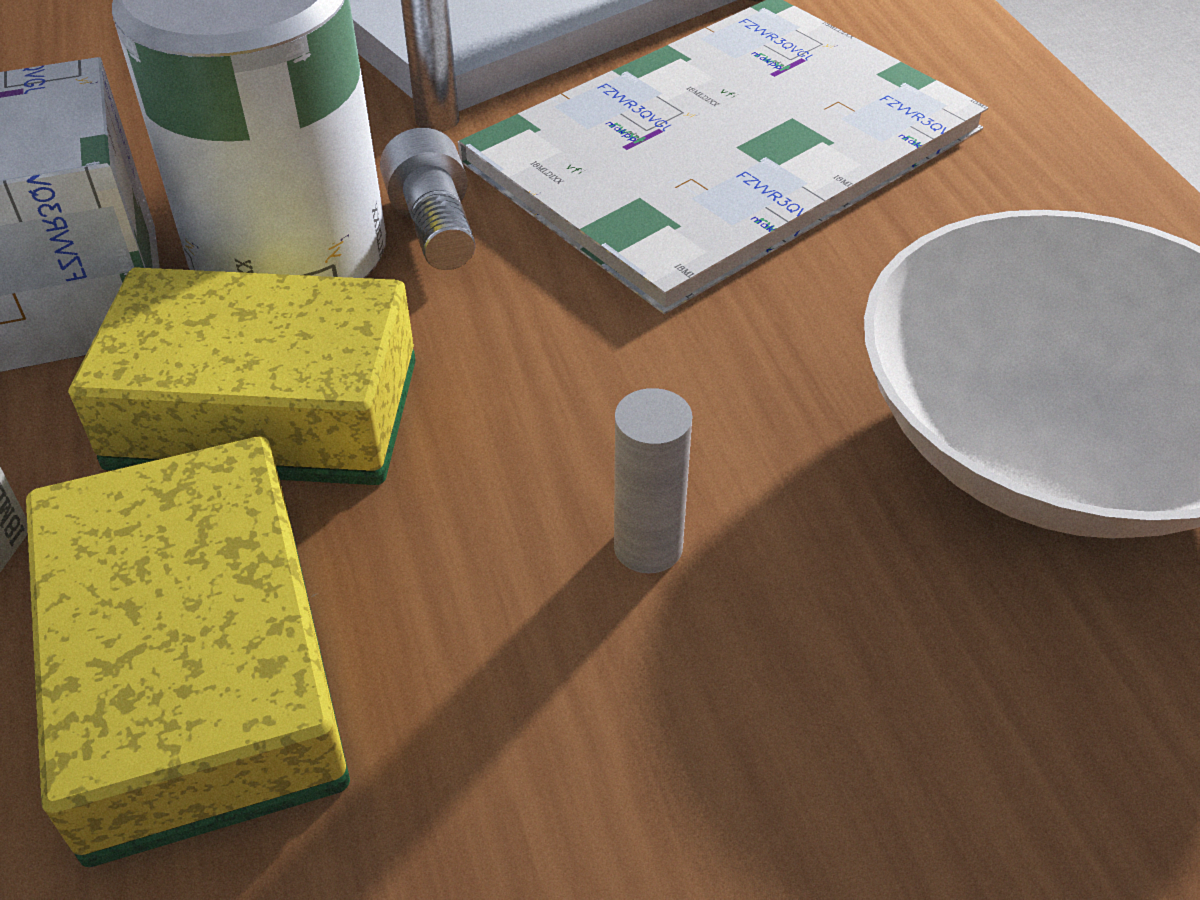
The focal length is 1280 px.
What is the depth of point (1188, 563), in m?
0.388
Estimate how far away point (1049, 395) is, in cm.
43.1
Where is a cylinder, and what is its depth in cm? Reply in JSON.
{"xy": [651, 478], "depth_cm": 35.4}
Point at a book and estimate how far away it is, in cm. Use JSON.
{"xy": [719, 147], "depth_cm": 51.9}
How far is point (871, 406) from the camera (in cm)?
43.4
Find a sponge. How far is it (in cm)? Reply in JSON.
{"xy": [174, 653], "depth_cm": 32.9}
